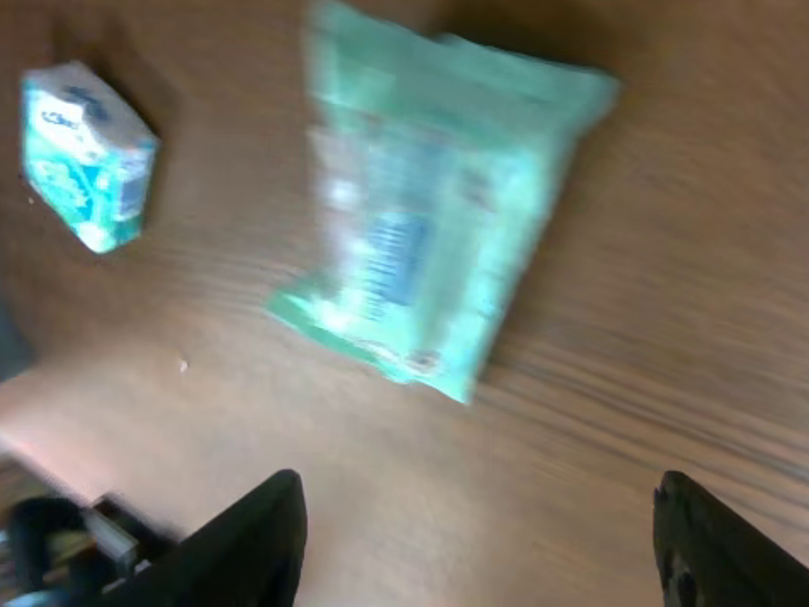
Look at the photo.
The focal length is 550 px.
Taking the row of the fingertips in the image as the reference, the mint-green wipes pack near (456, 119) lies above it.
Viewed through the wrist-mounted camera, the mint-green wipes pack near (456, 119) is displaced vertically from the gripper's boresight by 2 inches up.
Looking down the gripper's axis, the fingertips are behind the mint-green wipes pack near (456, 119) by 3 inches.
